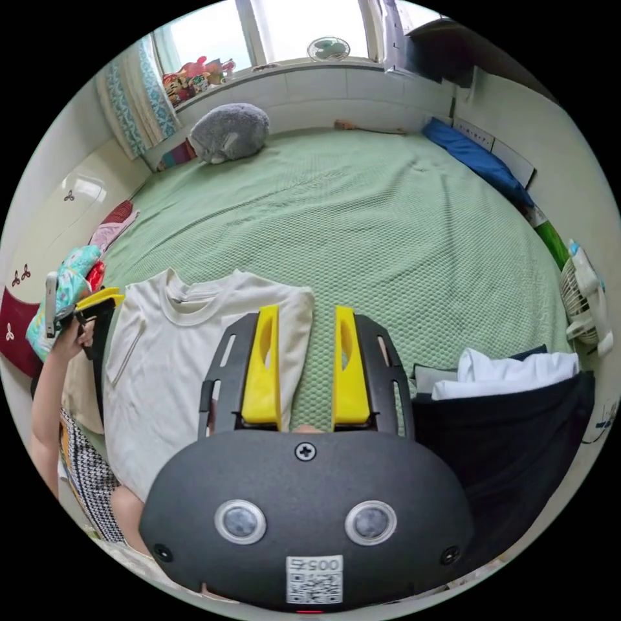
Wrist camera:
**Question:** Can you tell how far pixel (330, 297) is from the camera?
**Answer:** roughly 217 mm

**Question:** How much distance separates the camera from pixel (274, 264)?
**Answer:** roughly 257 mm

**Question:** What is the direct line distance between pixel (453, 222) and pixel (274, 264)?
**Answer:** roughly 337 mm

**Question:** Work out how far pixel (413, 282) is from the camera's viewpoint.
**Answer:** roughly 208 mm

**Question:** Would you say pixel (270, 189) sits under 200 mm away from the camera?
**Answer:** no

**Question:** Length of the straight line joining pixel (333, 228) and pixel (270, 189)?
**Answer:** roughly 244 mm

